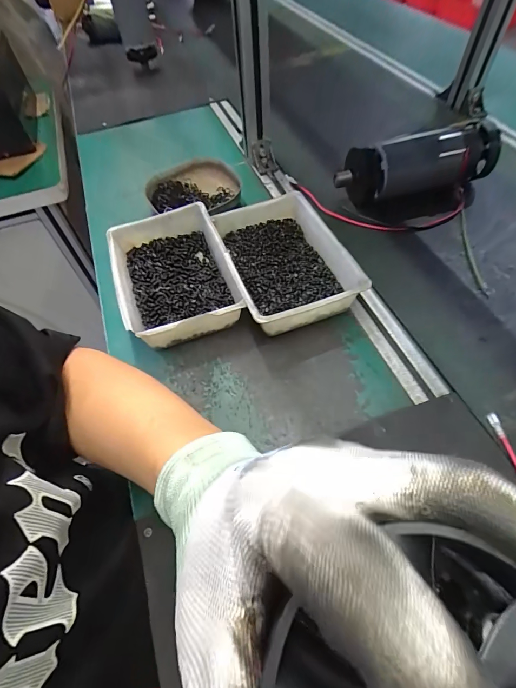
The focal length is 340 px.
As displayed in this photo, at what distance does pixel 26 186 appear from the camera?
0.61m

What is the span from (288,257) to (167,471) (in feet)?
1.17

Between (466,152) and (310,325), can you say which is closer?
(310,325)

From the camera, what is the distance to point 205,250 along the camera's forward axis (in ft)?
1.64

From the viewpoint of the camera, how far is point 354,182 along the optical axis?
0.50 meters

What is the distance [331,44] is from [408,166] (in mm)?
766

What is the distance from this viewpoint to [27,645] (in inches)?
6.34

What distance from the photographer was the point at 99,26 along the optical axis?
0.98m

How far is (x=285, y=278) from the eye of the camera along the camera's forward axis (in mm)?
443

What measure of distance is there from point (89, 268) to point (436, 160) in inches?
27.46

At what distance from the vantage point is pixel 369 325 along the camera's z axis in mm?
411

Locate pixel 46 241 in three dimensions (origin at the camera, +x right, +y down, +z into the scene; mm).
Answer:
(-431, -209, 699)

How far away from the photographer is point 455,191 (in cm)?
53.7

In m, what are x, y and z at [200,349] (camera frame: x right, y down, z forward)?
(-0.070, 0.006, 0.418)

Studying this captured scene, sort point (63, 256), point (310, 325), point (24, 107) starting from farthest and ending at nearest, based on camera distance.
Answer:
point (24, 107)
point (63, 256)
point (310, 325)

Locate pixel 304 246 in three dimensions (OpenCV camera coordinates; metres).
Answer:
(0.065, -0.136, 0.479)

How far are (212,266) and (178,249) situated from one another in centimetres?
6.2

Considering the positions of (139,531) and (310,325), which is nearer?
(139,531)

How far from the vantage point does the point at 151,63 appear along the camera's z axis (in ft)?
3.01

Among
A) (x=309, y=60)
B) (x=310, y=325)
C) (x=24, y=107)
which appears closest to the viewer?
(x=310, y=325)

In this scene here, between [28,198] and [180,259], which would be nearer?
[180,259]

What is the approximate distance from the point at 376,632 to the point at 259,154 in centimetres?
66.7

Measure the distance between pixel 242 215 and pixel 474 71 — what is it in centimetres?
52.6
